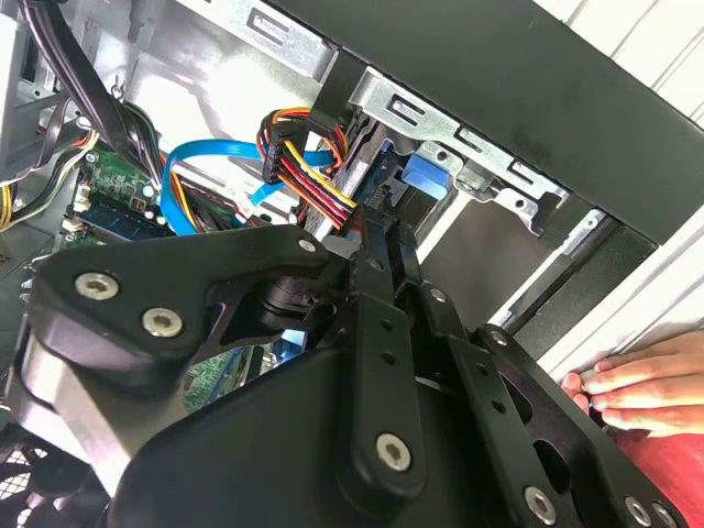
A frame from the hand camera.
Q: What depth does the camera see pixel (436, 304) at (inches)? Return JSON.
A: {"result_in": 5.0}
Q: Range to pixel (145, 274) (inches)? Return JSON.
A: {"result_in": 3.1}
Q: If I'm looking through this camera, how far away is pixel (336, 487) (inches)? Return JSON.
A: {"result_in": 2.5}
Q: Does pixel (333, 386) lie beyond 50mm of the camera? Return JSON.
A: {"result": true}
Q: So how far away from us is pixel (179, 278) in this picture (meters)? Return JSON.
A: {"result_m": 0.083}
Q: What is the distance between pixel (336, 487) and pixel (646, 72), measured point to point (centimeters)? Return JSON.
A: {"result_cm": 34.4}
